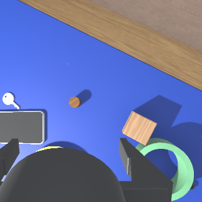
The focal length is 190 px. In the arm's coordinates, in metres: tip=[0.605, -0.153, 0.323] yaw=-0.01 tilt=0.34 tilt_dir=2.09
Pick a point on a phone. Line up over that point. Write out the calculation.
Phone: pixel (14, 127)
Going straight down, the gripper lands at: (97, 120)
Gap right in the picture: about -0.185 m
Gap up in the picture: about -0.016 m
Picture right, in the arm's axes = (cos(yaw), sin(yaw)) = (cos(-0.01), sin(-0.01)) = (1.000, -0.010)
Picture up, in the arm's axes = (-sin(yaw), cos(yaw)) = (0.010, 1.000)
Move = gap right * picture right + gap up * picture up = -0.185 * (1.000, -0.010) + (-0.016) * (0.010, 1.000) = (-0.185, -0.014) m
New position = tip + move = (0.605, -0.153) + (-0.185, -0.014) = (0.420, -0.167) m
Length of the move = sqrt((-0.185)^2 + (-0.014)^2) = 0.186 m
Already lined up (within 0.02 m)? 0.186 >= 0.02, so no
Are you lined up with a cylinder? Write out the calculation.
Cylinder: pixel (75, 102)
Going straight down, the gripper lands at: (97, 120)
Gap right in the picture: about -0.043 m
Gap up in the picture: about 0.039 m
Picture right, in the arm's axes = (cos(yaw), sin(yaw)) = (cos(-0.01), sin(-0.01)) = (1.000, -0.010)
Picture up, in the arm's axes = (-sin(yaw), cos(yaw)) = (0.010, 1.000)
Move = gap right * picture right + gap up * picture up = -0.043 * (1.000, -0.010) + 0.039 * (0.010, 1.000) = (-0.043, 0.039) m
New position = tip + move = (0.605, -0.153) + (-0.043, 0.039) = (0.562, -0.114) m
Length of the move = sqrt((-0.043)^2 + 0.039^2) = 0.058 m
Lined up (within 0.02 m)? 0.058 >= 0.02, so no
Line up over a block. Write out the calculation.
Block: pixel (139, 127)
Going straight down, the gripper lands at: (97, 120)
Gap right in the picture: about 0.077 m
Gap up in the picture: about -0.008 m
Picture right, in the arm's axes = (cos(yaw), sin(yaw)) = (cos(-0.01), sin(-0.01)) = (1.000, -0.010)
Picture up, in the arm's axes = (-sin(yaw), cos(yaw)) = (0.010, 1.000)
Move = gap right * picture right + gap up * picture up = 0.077 * (1.000, -0.010) + (-0.008) * (0.010, 1.000) = (0.077, -0.009) m
New position = tip + move = (0.605, -0.153) + (0.077, -0.009) = (0.682, -0.162) m
Length of the move = sqrt(0.077^2 + (-0.009)^2) = 0.078 m
Already lined up (within 0.02 m)? 0.078 >= 0.02, so no
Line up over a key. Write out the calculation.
Key: pixel (9, 100)
Going straight down, the gripper lands at: (97, 120)
Gap right in the picture: about -0.199 m
Gap up in the picture: about 0.044 m
Picture right, in the arm's axes = (cos(yaw), sin(yaw)) = (cos(-0.01), sin(-0.01)) = (1.000, -0.010)
Picture up, in the arm's axes = (-sin(yaw), cos(yaw)) = (0.010, 1.000)
Move = gap right * picture right + gap up * picture up = -0.199 * (1.000, -0.010) + 0.044 * (0.010, 1.000) = (-0.199, 0.046) m
New position = tip + move = (0.605, -0.153) + (-0.199, 0.046) = (0.406, -0.107) m
Length of the move = sqrt((-0.199)^2 + 0.046^2) = 0.204 m
Already lined up (within 0.02 m)? 0.204 >= 0.02, so no
